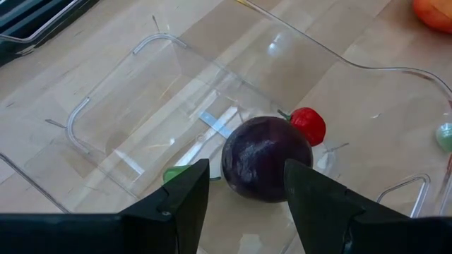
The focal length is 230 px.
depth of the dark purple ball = 14.8cm
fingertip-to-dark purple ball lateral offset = 1.5cm right
